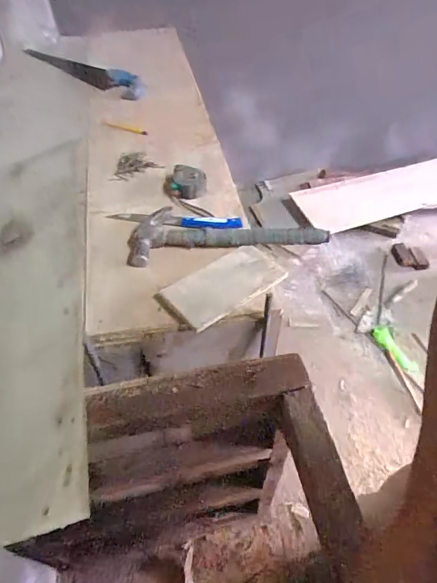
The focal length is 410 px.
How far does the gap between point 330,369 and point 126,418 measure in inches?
41.47

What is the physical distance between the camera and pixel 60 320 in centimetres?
55.4

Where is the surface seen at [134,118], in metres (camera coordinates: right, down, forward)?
(-0.212, -0.438, 1.030)

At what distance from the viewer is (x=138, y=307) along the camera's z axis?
0.639 m

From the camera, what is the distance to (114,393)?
549 mm

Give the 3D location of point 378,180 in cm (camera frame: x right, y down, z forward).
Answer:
(79.1, -55.1, 201.2)

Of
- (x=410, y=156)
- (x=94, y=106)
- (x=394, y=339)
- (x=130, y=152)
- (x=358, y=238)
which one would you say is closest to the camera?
(x=130, y=152)

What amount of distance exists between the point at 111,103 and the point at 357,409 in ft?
3.949

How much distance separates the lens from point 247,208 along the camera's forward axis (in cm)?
197.2

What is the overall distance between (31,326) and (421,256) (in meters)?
1.719

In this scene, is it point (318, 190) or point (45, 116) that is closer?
point (45, 116)

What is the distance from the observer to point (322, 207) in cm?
187.0

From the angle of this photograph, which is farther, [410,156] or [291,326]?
[410,156]

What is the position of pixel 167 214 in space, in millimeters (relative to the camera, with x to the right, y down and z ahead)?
(-93, -140, 745)

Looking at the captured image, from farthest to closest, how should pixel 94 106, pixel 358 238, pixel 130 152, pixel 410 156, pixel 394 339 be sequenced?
pixel 410 156
pixel 358 238
pixel 394 339
pixel 94 106
pixel 130 152

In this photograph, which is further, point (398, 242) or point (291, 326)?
point (398, 242)

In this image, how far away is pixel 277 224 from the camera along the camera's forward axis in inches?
80.41

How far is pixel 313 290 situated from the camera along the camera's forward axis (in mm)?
1683

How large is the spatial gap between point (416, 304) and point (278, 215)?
755 millimetres

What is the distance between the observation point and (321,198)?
1897 millimetres

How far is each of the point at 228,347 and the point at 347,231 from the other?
1322 mm

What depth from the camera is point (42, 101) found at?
1.246 meters

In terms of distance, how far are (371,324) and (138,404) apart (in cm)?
121.6
